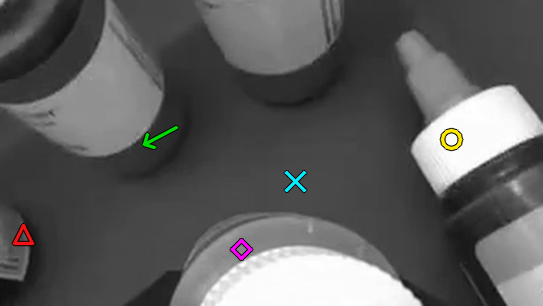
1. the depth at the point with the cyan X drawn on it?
6.5 inches, roughly.
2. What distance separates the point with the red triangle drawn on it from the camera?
6.6 inches.
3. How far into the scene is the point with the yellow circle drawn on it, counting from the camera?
It's 5.4 inches away.
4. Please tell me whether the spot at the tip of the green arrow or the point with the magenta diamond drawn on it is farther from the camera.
The spot at the tip of the green arrow sits farther back.
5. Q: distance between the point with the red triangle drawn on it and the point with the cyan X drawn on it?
3.2 inches or so.
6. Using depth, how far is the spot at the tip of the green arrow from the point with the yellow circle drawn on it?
Just about 3.0 inches.
